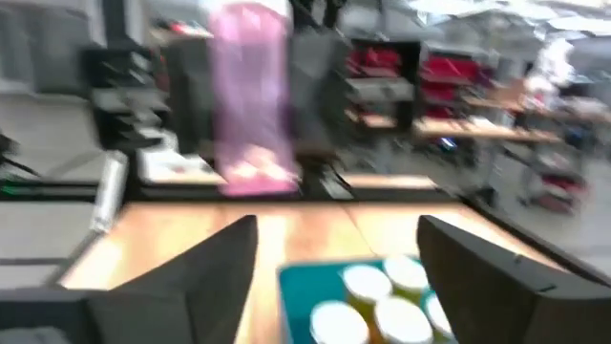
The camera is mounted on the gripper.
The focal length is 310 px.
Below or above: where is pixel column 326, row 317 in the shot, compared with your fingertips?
Below
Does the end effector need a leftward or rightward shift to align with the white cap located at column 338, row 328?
Right
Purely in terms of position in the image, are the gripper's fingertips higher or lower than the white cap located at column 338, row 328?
Higher
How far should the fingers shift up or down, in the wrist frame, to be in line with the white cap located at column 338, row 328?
Down: 150mm
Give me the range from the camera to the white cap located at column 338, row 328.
About 250mm
